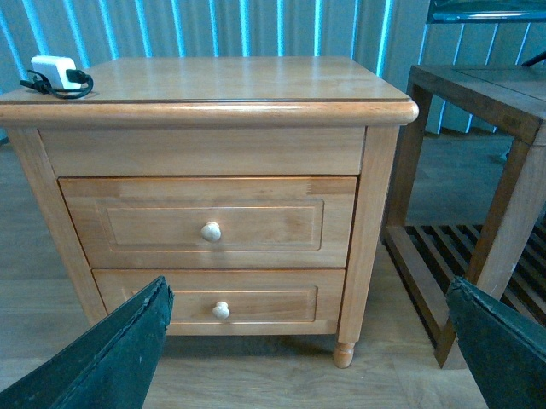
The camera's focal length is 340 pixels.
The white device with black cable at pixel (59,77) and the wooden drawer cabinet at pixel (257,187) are 24.5 cm apart.
